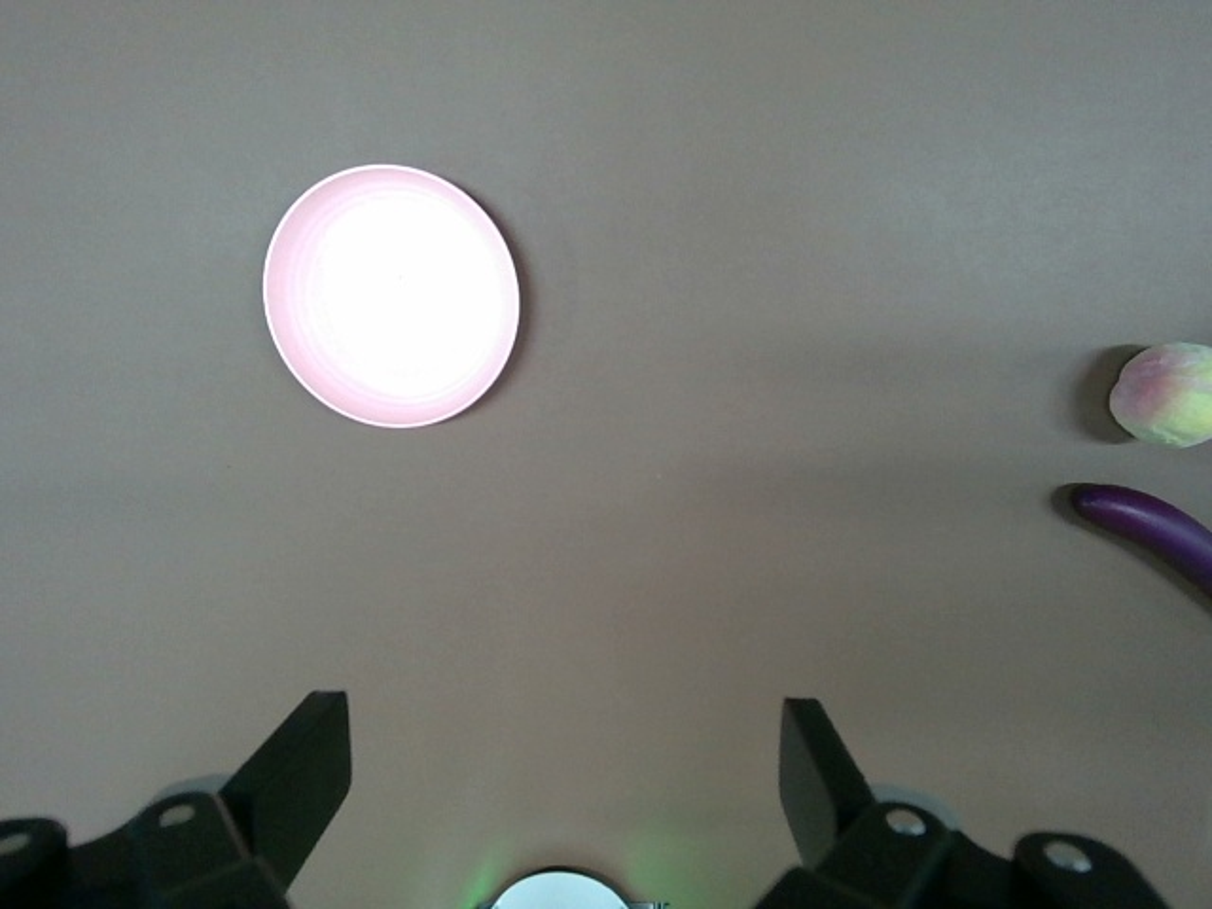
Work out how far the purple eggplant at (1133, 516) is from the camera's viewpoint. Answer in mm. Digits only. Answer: 588
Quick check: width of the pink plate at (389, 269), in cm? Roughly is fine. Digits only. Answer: 20
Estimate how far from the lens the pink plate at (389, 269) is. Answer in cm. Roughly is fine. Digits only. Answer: 58
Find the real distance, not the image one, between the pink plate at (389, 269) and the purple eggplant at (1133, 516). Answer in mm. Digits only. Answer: 629
